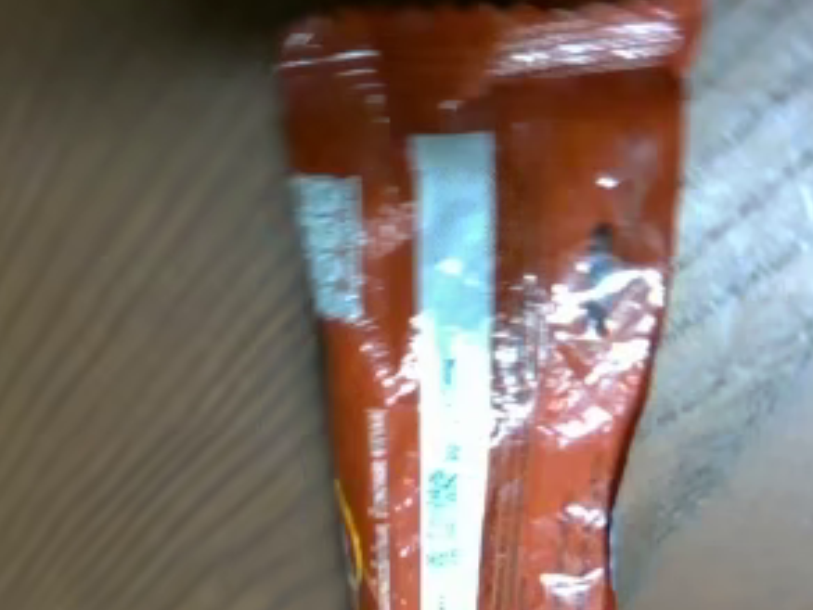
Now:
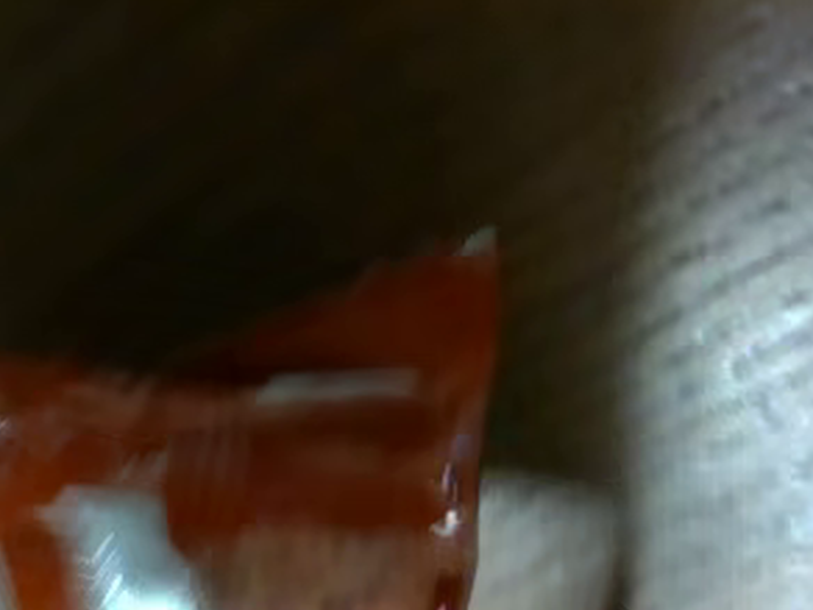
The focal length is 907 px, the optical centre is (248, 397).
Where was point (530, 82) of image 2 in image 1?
out of view
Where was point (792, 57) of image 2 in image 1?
out of view
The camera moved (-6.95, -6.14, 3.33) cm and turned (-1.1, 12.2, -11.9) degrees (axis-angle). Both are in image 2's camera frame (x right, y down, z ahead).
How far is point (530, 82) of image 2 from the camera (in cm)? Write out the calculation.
Same point in image 1: out of view, so can't triangulate
Estimated depth ≈ 6.5 cm
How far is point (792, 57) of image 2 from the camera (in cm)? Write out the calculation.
Same point in image 1: out of view, so can't triangulate
Estimated depth ≈ 6.2 cm
